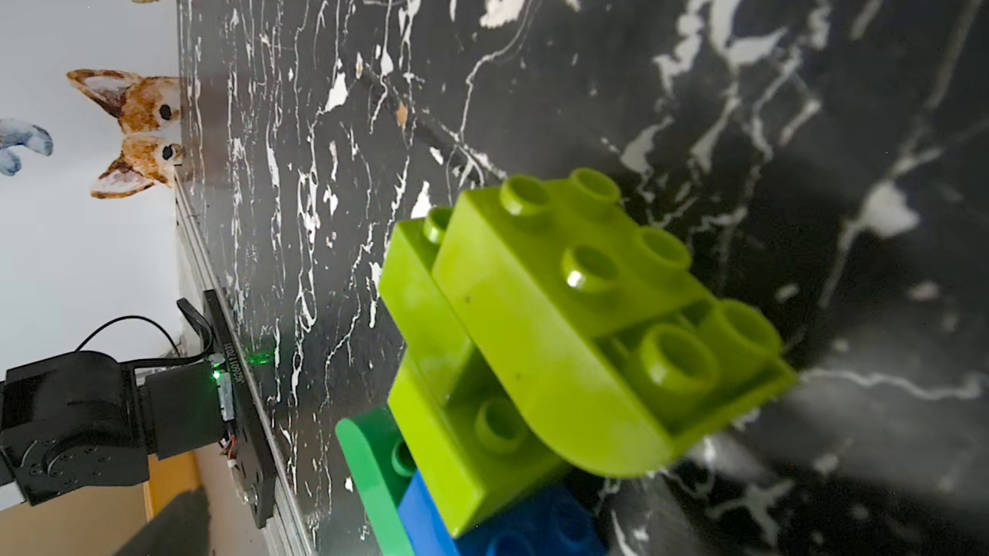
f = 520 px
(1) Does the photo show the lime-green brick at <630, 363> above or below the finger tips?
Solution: above
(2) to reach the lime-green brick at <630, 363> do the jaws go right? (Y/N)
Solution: Y
